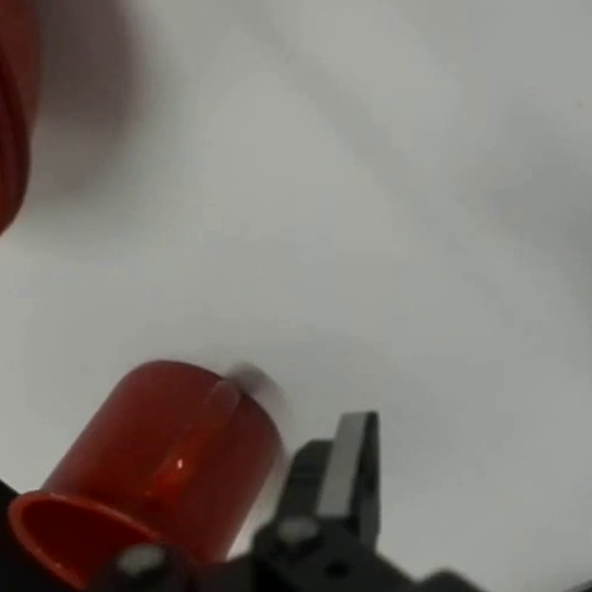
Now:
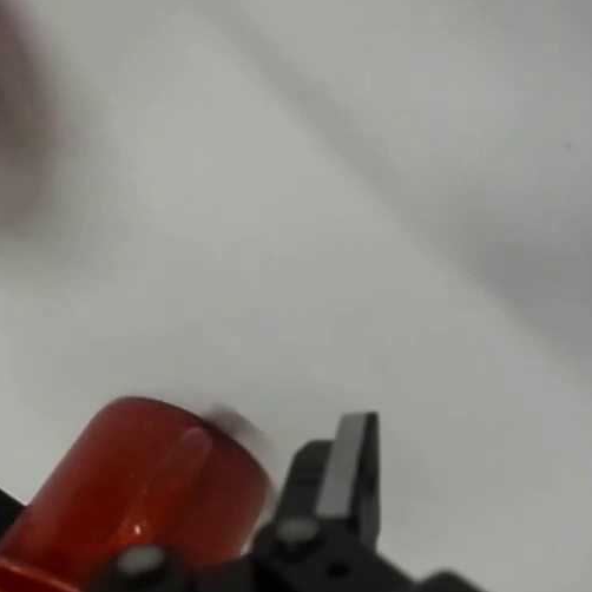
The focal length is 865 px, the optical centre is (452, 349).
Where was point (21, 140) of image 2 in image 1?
[105, 112]
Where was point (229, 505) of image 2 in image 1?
[250, 454]
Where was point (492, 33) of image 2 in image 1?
[526, 15]
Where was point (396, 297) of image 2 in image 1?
[424, 245]
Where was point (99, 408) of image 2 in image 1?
[128, 372]
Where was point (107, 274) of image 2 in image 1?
[160, 236]
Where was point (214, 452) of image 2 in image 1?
[240, 403]
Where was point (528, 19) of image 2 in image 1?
[556, 4]
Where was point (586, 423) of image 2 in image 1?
[577, 356]
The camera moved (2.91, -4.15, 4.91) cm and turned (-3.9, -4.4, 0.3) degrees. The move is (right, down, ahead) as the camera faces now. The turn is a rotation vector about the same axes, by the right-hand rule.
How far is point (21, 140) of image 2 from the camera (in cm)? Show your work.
Match in image 1: (105, 112)
Lens distortion: small
Without the rotation = (105, 112) rotated by (3.9, 4.4, -0.3) degrees = (172, 57)
Shift in x = 172 - 21 = 151 px
Pixels from centre = 172 - 452 = -280 px
Depth = (focal length * move right - pixels from centre * move ahead) / shift = (865 * 2.91 - (-280) * 4.91) / 151 = (2517.15 - (-1374.8)) / 151 = 3891.95 / 151 = 25.8 cm
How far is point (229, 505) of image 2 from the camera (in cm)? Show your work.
Match in image 1: (250, 454)
Lens distortion: small
Without the rotation = (250, 454) rotated by (3.9, 4.4, -0.3) degrees = (320, 394)
Shift in y = 394 - 505 = -111 px
Pixels from centre = 394 - 349 = 45 px
Depth = (focal length * move down - pixels from centre * move ahead) / shift = (865 * (-4.15) - 45 * 4.91) / (-111) = (-3589.75 - 220.95) / (-111) = -3810.7 / (-111) = 34.3 cm
